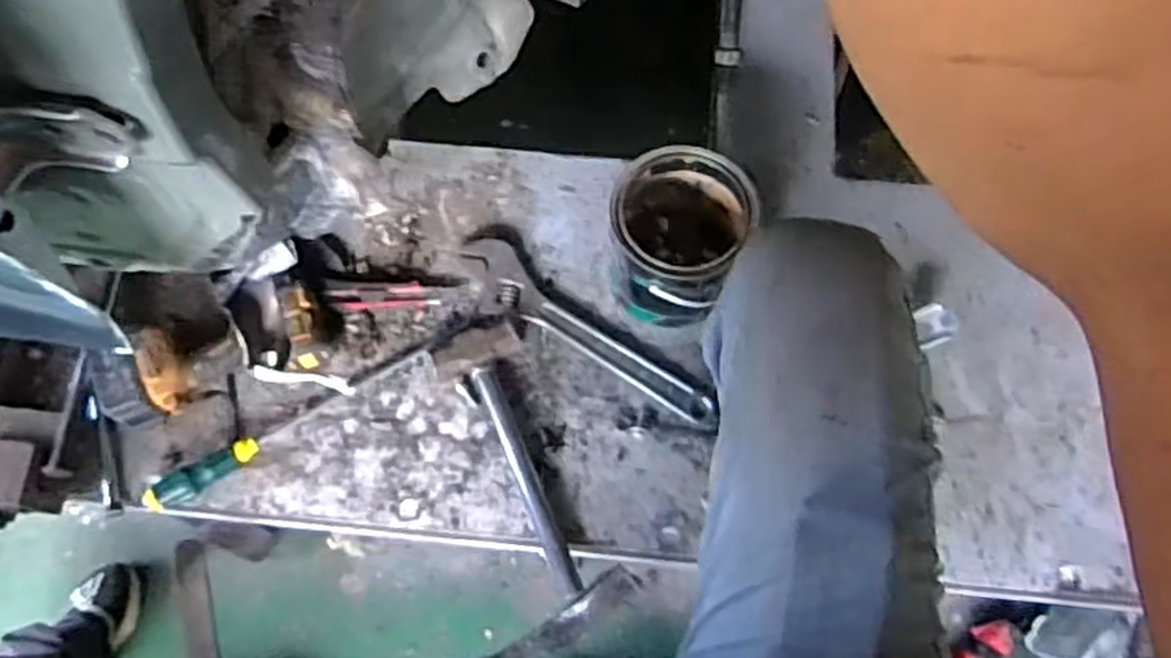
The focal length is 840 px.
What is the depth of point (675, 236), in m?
0.893
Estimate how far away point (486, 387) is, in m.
0.913
